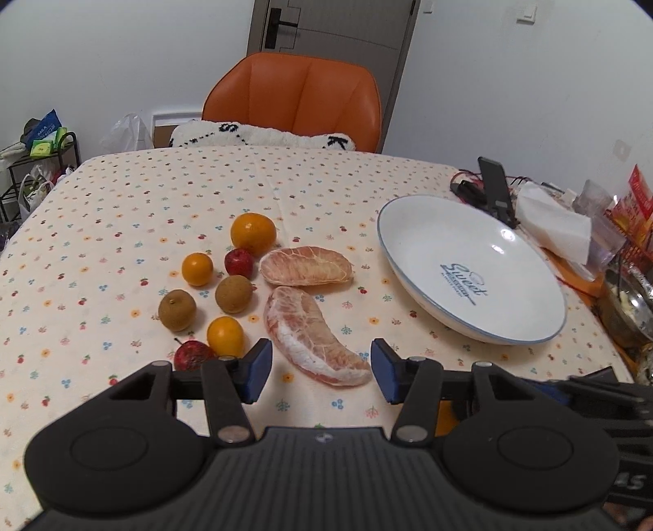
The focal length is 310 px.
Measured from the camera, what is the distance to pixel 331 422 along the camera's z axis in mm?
159

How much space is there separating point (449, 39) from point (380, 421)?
1589 millimetres

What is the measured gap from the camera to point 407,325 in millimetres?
225

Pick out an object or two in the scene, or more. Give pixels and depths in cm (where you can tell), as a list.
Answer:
- stand (495, 188): 40.8 cm
- peeled pomelo segment (314, 339): 18.2 cm
- orange chair (294, 97): 71.9 cm
- metal bowl (629, 297)

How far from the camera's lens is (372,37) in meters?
1.28

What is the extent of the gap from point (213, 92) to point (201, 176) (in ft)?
1.62

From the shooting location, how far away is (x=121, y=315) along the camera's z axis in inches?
7.15

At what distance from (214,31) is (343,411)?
167.9 centimetres

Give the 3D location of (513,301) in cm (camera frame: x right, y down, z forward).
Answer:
(19.0, 2.8, 26.1)

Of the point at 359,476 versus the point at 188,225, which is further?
the point at 188,225

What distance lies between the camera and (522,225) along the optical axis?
1.336ft

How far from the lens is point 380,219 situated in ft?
0.86

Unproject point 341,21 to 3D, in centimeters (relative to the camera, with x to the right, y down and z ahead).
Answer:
(9.2, -132.4, 118.7)

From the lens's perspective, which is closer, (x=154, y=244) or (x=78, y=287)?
(x=78, y=287)

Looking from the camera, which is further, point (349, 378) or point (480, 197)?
point (480, 197)

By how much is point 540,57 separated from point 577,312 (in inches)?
38.04

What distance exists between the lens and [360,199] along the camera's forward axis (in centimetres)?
36.6

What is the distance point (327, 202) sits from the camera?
13.61 inches
